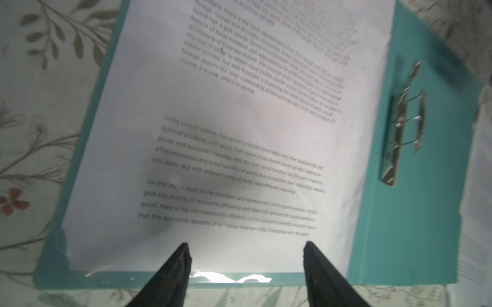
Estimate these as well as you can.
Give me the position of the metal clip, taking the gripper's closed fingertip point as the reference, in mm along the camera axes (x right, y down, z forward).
[180, -88, 108]

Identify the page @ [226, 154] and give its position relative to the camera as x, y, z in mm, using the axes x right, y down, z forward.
[-14, 0, 123]

